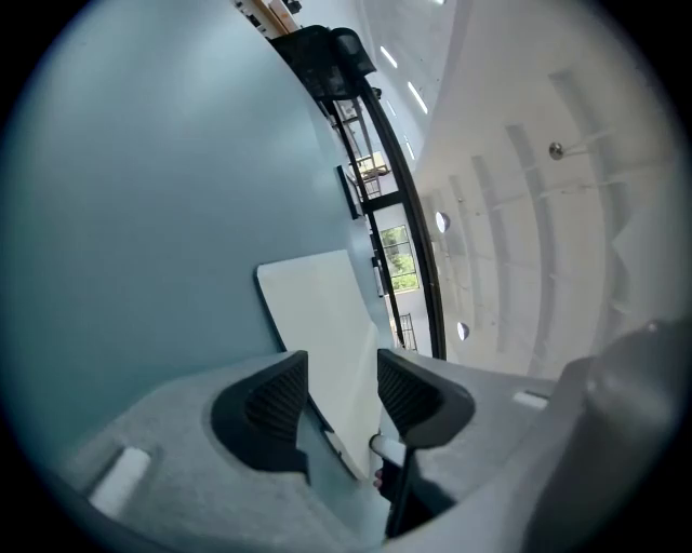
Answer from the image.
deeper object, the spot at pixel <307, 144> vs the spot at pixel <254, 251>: spot at pixel <307, 144>
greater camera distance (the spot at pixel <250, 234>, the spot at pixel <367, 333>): spot at pixel <367, 333>
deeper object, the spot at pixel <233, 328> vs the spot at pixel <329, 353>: spot at pixel <329, 353>
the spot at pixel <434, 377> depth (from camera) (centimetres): 6.3
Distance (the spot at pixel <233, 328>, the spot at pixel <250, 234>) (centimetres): 5.6
